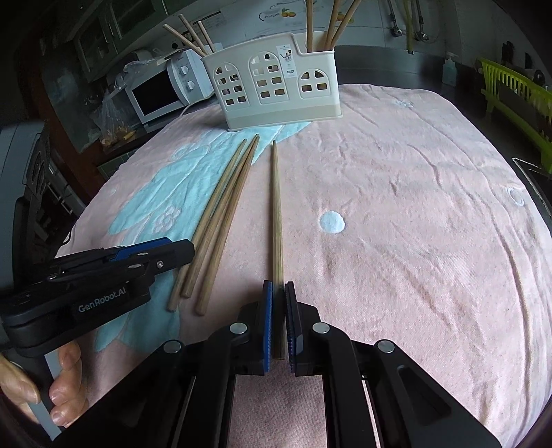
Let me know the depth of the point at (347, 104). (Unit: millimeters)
311 mm.
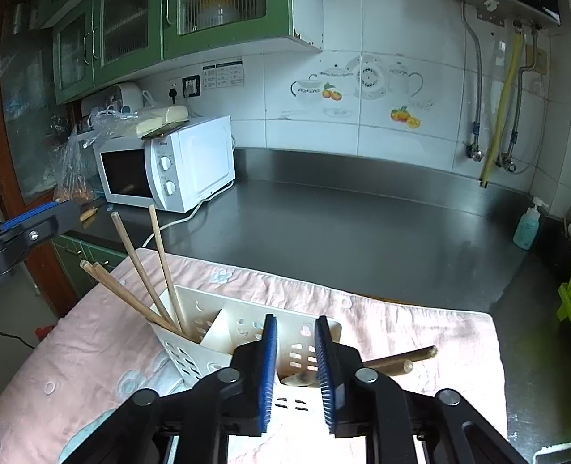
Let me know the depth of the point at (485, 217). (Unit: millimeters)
778 mm.
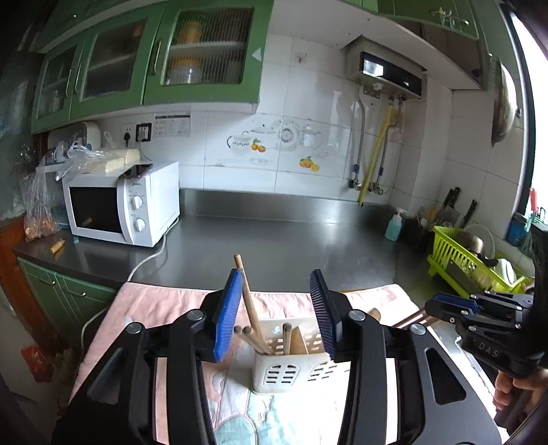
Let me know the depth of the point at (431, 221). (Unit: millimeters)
854 mm.
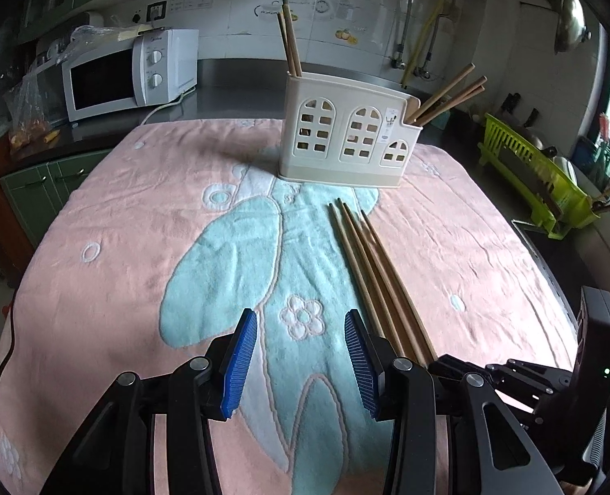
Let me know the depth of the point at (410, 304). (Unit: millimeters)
226 mm.
